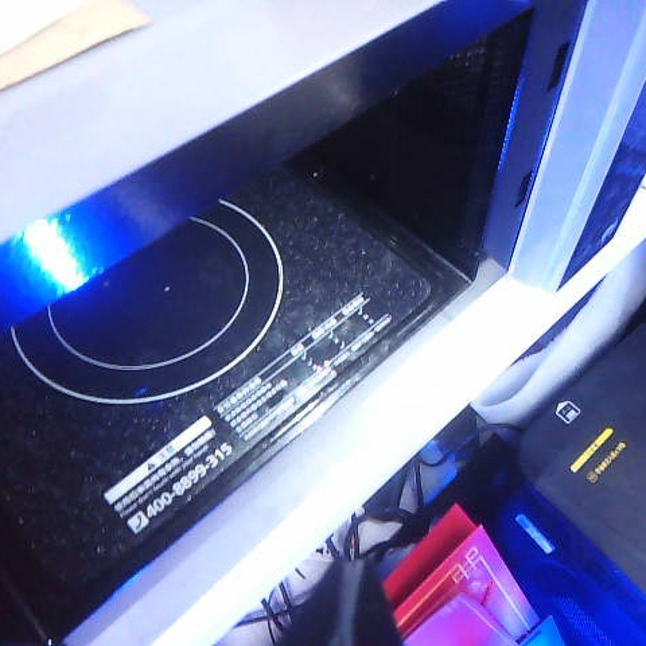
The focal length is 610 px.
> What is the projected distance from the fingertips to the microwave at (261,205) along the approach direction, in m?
0.337 meters
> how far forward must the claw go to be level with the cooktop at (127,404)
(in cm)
20.7 centimeters
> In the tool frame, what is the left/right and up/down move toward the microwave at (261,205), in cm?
left 9.6 centimeters, down 5.1 centimeters
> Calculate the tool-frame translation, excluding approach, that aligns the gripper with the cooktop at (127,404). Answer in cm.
left 14.9 centimeters, down 12.2 centimeters
